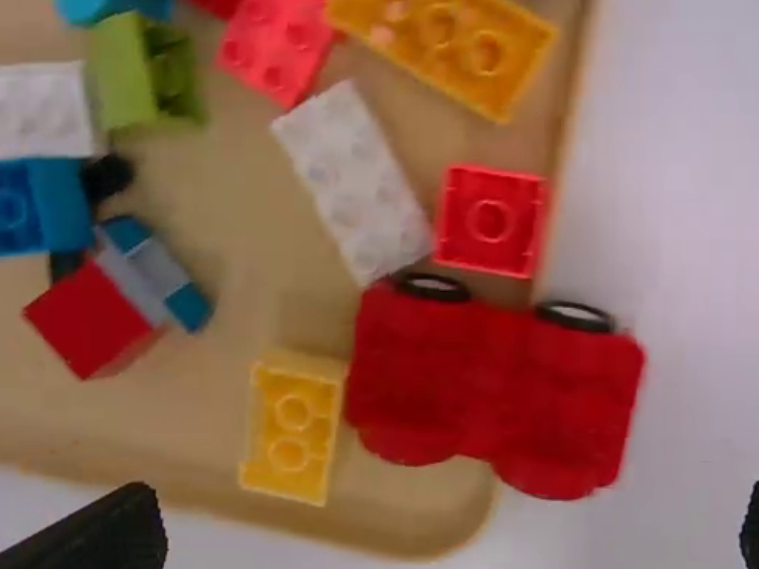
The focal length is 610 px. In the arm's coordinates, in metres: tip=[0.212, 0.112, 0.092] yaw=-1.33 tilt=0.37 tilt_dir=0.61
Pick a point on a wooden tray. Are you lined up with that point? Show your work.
Wooden tray: pixel (224, 512)
Where the gripper would land: (498, 368)
Error right in the image ≈ -0.110 m
Error up in the image ≈ -0.067 m
Image right, in the arm's axes = (cos(yaw), sin(yaw)) = (cos(-1.33), sin(-1.33)) = (0.238, -0.971)
Image up, in the arm's axes = (-sin(yaw), cos(yaw)) = (0.971, 0.238)
Move = error right * image right + error up * image up = -0.110 * (0.238, -0.971) + (-0.067) * (0.971, 0.238) = (-0.091, 0.091) m
Goal = tip + move = (0.212, 0.112) + (-0.091, 0.091) = (0.121, 0.203) m
Length of the move = sqrt((-0.091)^2 + 0.091^2) = 0.129 m
Lined up (within 0.02 m)? 0.129 >= 0.02, so no
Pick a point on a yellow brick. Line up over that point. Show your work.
Yellow brick: pixel (292, 436)
Where the gripper would land: (498, 368)
Error right in the image ≈ -0.073 m
Error up in the image ≈ -0.028 m
Image right, in the arm's axes = (cos(yaw), sin(yaw)) = (cos(-1.33), sin(-1.33)) = (0.238, -0.971)
Image up, in the arm's axes = (-sin(yaw), cos(yaw)) = (0.971, 0.238)
Move = error right * image right + error up * image up = -0.073 * (0.238, -0.971) + (-0.028) * (0.971, 0.238) = (-0.045, 0.064) m
Goal = tip + move = (0.212, 0.112) + (-0.045, 0.064) = (0.167, 0.176) m
Length of the move = sqrt((-0.045)^2 + 0.064^2) = 0.078 m
Lined up before moving (within 0.02 m)? 0.078 >= 0.02, so no
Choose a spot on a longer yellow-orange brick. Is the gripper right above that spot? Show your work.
Longer yellow-orange brick: pixel (439, 23)
Where the gripper would land: (498, 368)
Error right in the image ≈ -0.018 m
Error up in the image ≈ 0.105 m
Image right, in the arm's axes = (cos(yaw), sin(yaw)) = (cos(-1.33), sin(-1.33)) = (0.238, -0.971)
Image up, in the arm's axes = (-sin(yaw), cos(yaw)) = (0.971, 0.238)
Move = error right * image right + error up * image up = -0.018 * (0.238, -0.971) + 0.105 * (0.971, 0.238) = (0.098, 0.042) m
Goal = tip + move = (0.212, 0.112) + (0.098, 0.042) = (0.310, 0.154) m
Length of the move = sqrt(0.098^2 + 0.042^2) = 0.107 m
Lined up (within 0.02 m)? 0.107 >= 0.02, so no
